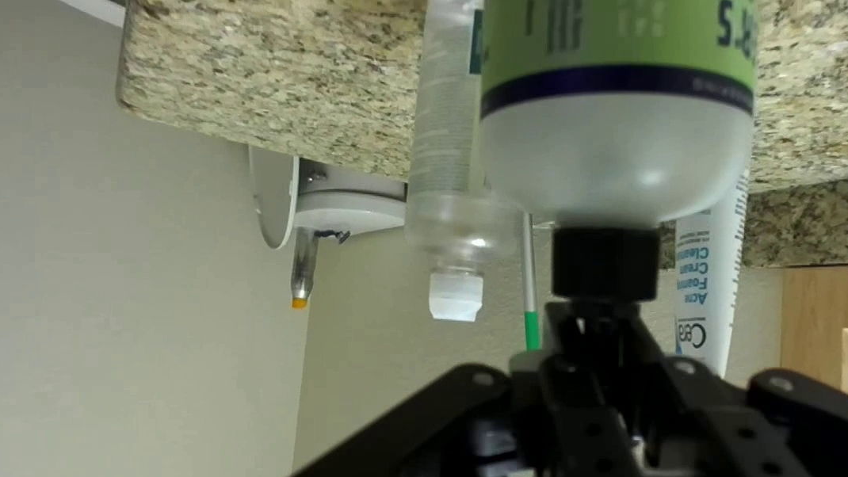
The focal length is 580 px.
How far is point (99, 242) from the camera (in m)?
1.353
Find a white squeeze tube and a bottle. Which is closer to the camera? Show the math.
White squeeze tube: pixel (711, 229), depth ≈ 29.3 cm
Bottle: pixel (620, 62), depth ≈ 12.0 cm
Comparison: 12.0 < 29.3
Closer to the camera: bottle
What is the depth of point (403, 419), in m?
0.106
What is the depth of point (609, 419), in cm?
10.1
